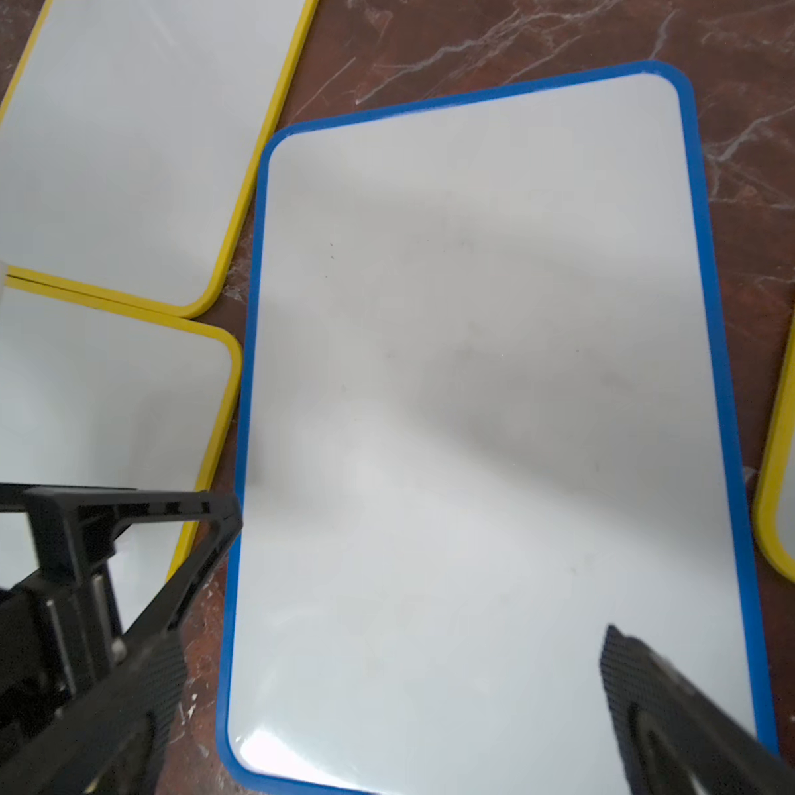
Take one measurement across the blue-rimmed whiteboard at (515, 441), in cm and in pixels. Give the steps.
Real size ≈ 21.5 cm
Edge pixels: (237, 475), (734, 415)
Size in pixels = √((734 - 237)² + (475 - 415)²) = 501 px
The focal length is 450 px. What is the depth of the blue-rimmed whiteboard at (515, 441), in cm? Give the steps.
Distance from the camera = focal length · real size / size in pixels = 450 · 21.5 / 501 = 19.3 cm
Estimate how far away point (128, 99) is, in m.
0.280
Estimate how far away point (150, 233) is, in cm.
25.6
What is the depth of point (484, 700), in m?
0.176
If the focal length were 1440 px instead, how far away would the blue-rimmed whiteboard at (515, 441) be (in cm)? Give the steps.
Distance from the camera = focal length · real size / size in pixels = 1440 · 21.5 / 501 = 61.8 cm
